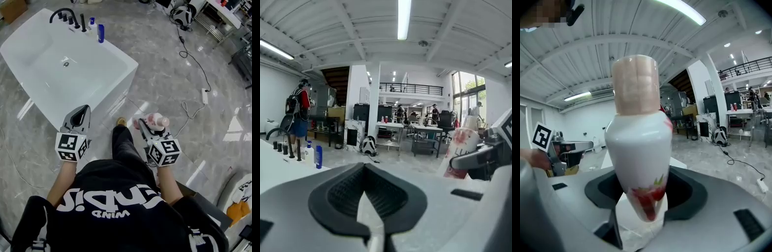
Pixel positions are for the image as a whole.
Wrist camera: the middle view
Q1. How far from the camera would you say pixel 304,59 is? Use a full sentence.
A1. Measured from the camera, pixel 304,59 is 2.185 m away.

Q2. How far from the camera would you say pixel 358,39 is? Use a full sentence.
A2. Measured from the camera, pixel 358,39 is 1.607 m away.

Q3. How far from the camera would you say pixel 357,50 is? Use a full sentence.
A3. Measured from the camera, pixel 357,50 is 2.333 m away.

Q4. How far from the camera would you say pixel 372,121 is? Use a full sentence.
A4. Measured from the camera, pixel 372,121 is 2.827 m away.

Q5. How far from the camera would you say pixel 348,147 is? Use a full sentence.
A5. Measured from the camera, pixel 348,147 is 2.439 m away.

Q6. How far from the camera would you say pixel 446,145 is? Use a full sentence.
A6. Measured from the camera, pixel 446,145 is 3.077 m away.

